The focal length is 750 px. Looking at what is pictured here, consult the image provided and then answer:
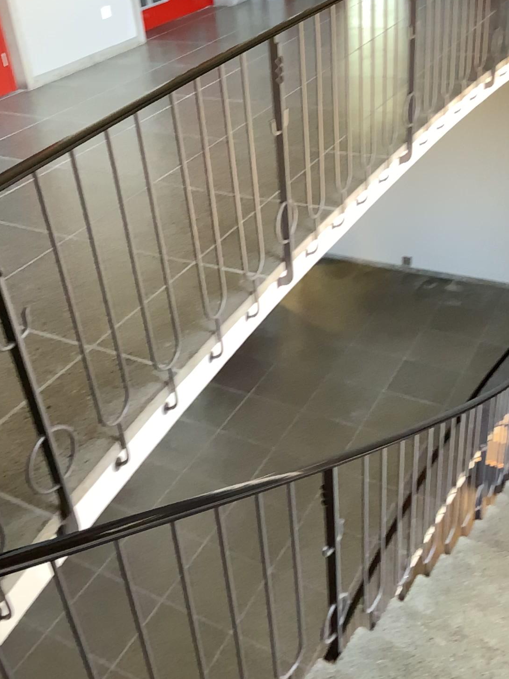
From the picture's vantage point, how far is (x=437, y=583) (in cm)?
337

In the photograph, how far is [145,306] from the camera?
9.35ft

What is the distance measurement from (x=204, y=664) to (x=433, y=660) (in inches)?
45.6

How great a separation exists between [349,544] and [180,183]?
4.57 feet

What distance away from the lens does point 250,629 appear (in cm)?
211

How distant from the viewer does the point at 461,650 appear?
2850mm

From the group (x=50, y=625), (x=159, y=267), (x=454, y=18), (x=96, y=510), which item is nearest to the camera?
(x=50, y=625)

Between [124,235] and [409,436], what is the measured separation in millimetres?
1276

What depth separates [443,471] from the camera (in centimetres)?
341

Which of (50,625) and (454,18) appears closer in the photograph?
(50,625)

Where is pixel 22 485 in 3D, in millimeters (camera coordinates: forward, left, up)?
(2167, 669, -420)

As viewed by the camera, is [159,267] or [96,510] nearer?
[96,510]

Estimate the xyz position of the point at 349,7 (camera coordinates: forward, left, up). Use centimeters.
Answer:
(324, -42, 146)

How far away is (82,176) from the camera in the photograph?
3970 millimetres

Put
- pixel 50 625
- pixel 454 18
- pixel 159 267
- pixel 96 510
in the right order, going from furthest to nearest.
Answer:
pixel 454 18 > pixel 159 267 > pixel 96 510 > pixel 50 625

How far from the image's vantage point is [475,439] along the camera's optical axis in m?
3.93

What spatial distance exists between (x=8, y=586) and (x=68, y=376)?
2.49ft

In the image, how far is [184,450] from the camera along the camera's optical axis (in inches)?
105

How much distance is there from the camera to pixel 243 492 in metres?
1.94

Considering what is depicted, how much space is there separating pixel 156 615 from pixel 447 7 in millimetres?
3520

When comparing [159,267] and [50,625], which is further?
[159,267]

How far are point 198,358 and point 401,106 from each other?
201 centimetres

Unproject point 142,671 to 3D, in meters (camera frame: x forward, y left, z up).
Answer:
(1.70, 0.25, -0.74)
